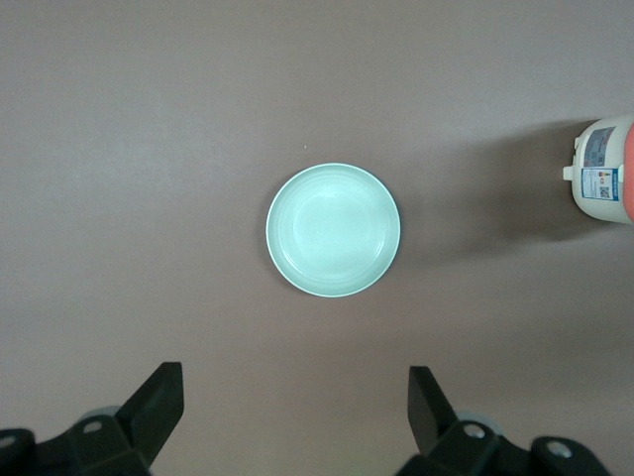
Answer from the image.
the pale green plate distance to camera (cm)	54.6
the pale green plate measured width (cm)	18.3
